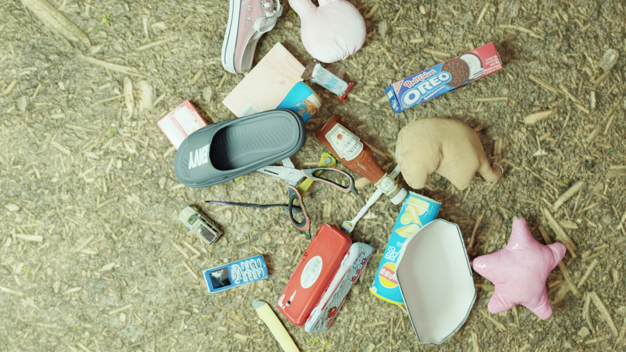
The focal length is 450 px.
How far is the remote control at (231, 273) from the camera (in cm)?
88.5
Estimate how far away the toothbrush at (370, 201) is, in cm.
88.2
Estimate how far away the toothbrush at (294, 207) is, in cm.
88.2
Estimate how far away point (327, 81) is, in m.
0.835
